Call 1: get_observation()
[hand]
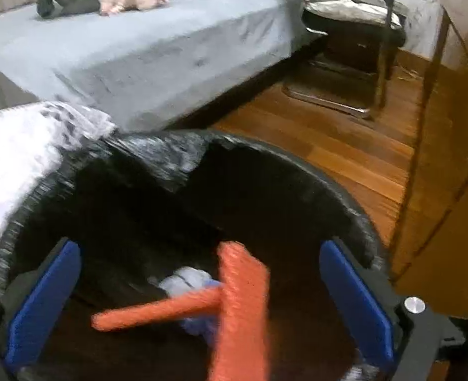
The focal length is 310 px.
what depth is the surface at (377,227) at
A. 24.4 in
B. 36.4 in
B.
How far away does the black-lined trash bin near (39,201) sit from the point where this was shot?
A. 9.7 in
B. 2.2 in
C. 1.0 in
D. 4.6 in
A.
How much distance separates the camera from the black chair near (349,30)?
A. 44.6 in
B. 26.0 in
A.
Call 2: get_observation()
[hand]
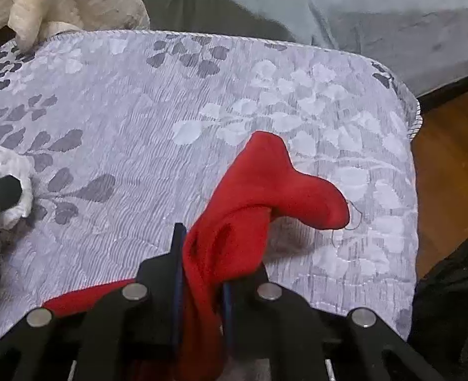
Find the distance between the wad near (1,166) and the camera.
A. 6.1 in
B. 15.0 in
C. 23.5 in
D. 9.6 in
A.
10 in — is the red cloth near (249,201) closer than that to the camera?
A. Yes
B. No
A.
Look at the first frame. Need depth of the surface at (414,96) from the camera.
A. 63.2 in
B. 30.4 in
A.
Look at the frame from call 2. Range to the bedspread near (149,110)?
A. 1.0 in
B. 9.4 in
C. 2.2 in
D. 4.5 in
B.
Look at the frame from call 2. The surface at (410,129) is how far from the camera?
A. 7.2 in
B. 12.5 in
B.
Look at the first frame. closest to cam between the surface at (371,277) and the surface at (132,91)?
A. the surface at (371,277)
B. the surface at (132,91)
A.
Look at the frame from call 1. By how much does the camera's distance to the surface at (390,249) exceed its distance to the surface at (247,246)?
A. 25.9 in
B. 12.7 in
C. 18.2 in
C.
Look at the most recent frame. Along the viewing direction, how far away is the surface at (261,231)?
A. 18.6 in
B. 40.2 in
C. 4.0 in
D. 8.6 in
C.
